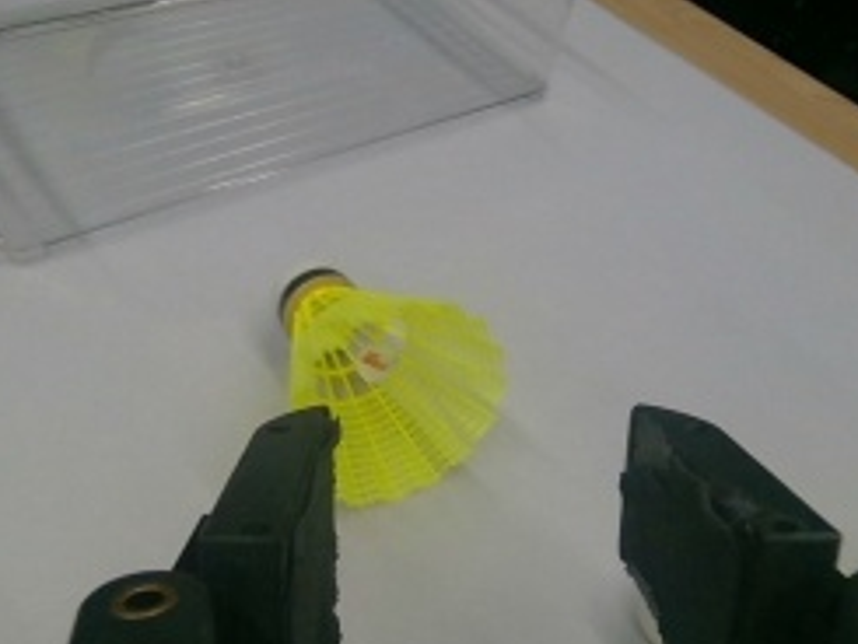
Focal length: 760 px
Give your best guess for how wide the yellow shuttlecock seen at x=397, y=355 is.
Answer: 62 mm
